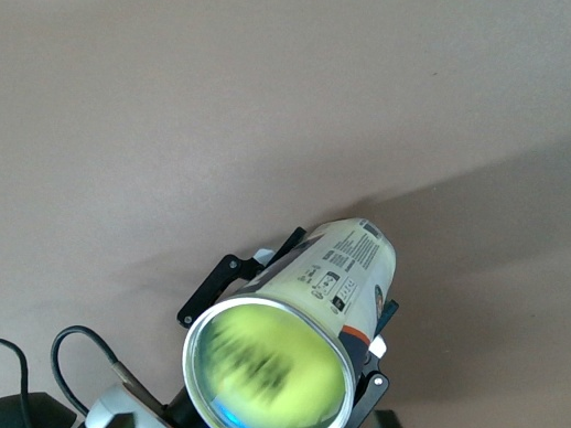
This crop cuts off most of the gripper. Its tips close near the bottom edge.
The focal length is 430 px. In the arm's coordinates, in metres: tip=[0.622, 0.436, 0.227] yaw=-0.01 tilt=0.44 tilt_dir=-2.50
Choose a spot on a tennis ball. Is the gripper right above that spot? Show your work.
Tennis ball: pixel (272, 380)
Where the gripper would land: (272, 392)
Error right in the picture ~ -0.001 m
Error up in the picture ~ 0.004 m
Picture right, in the arm's axes = (cos(yaw), sin(yaw)) = (cos(-0.01), sin(-0.01)) = (1.000, -0.010)
Picture up, in the arm's axes = (-sin(yaw), cos(yaw)) = (0.010, 1.000)
Move = error right * picture right + error up * picture up = -0.001 * (1.000, -0.010) + 0.004 * (0.010, 1.000) = (-0.001, 0.004) m
Target = tip + move = (0.622, 0.436) + (-0.001, 0.004) = (0.621, 0.440) m
Distance to move = sqrt((-0.001)**2 + 0.004**2) = 0.004 m
Lined up (within 0.02 m)? 0.004 < 0.02, so yes
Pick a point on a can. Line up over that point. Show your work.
Can: pixel (275, 356)
Where the gripper would land: (272, 392)
Error right in the picture ~ -0.001 m
Error up in the picture ~ 0.014 m
Picture right, in the arm's axes = (cos(yaw), sin(yaw)) = (cos(-0.01), sin(-0.01)) = (1.000, -0.010)
Picture up, in the arm's axes = (-sin(yaw), cos(yaw)) = (0.010, 1.000)
Move = error right * picture right + error up * picture up = -0.001 * (1.000, -0.010) + 0.014 * (0.010, 1.000) = (-0.001, 0.014) m
Target = tip + move = (0.622, 0.436) + (-0.001, 0.014) = (0.621, 0.450) m
Distance to move = sqrt((-0.001)**2 + 0.014**2) = 0.014 m
Already lined up (within 0.02 m)? 0.014 < 0.02, so yes
